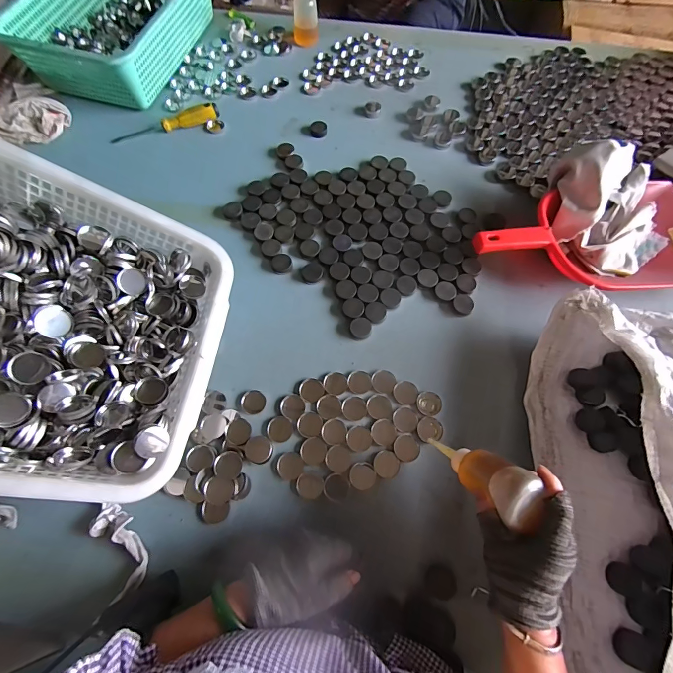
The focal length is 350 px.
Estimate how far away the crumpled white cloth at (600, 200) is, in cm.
55.2
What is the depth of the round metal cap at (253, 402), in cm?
49.0
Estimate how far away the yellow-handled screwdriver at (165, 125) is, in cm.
68.5
